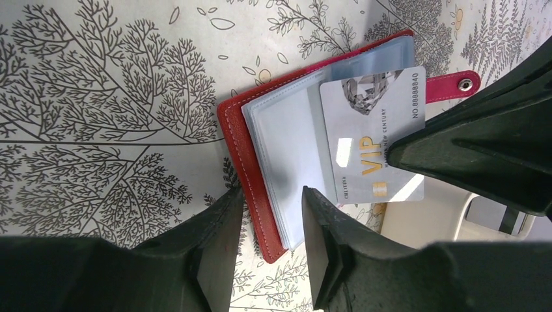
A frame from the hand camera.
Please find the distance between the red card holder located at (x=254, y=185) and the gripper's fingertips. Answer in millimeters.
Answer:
12 millimeters
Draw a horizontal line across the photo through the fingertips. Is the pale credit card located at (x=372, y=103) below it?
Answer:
no
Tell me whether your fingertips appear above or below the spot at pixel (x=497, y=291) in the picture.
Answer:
above
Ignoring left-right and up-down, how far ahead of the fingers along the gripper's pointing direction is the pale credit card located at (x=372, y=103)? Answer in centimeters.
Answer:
4.0 centimeters
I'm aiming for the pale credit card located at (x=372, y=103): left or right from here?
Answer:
right
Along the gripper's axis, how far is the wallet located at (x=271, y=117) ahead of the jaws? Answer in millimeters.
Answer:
25 millimeters
